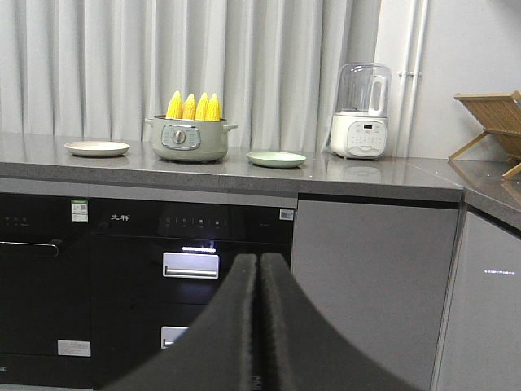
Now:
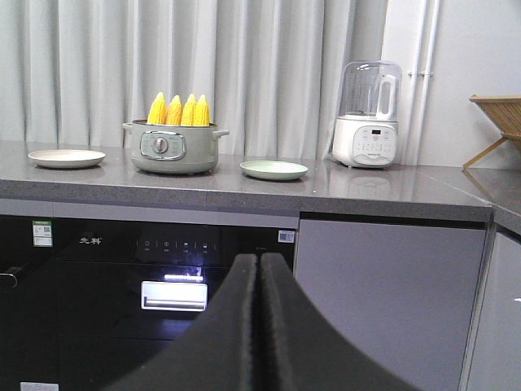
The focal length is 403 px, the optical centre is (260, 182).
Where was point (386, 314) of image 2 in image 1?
[372, 282]
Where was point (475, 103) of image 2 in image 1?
[459, 101]
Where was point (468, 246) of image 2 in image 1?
[443, 223]
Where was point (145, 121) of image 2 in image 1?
[164, 116]
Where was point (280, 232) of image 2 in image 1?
[281, 211]
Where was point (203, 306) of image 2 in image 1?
[216, 275]
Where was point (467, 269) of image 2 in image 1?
[442, 243]
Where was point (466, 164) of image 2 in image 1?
[452, 156]
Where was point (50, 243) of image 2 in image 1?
[86, 219]
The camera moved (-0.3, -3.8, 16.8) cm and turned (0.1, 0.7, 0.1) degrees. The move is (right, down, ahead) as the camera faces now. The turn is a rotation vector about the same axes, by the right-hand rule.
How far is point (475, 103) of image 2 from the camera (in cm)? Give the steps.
In image 1: (459, 101)
Lens distortion: small
With the camera's turn undone = (459, 101) rotated by (-0.1, -0.7, -0.1) degrees = (453, 102)
Disparity in x = 453 - 475 = -22 px
Pixels from centre = 453 - 260 = 193 px
Depth = (focal length * move right - pixels from centre * move ahead) / disparity = (403 * (-0.3) - 193 * 16.8) / (-22) = (-120.9 - 3242.4) / (-22) = -3363.3 / (-22) = 152.9 cm
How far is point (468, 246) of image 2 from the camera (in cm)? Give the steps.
In image 1: (443, 223)
Lens distortion: small
With the camera's turn undone = (443, 223) rotated by (-0.1, -0.7, -0.1) degrees = (437, 223)
Disparity in x = 437 - 468 = -31 px
Pixels from centre = 437 - 260 = 177 px
Depth = (focal length * move right - pixels from centre * move ahead) / disparity = (403 * (-0.3) - 177 * 16.8) / (-31) = (-120.9 - 2973.6) / (-31) = -3094.5 / (-31) = 99.8 cm
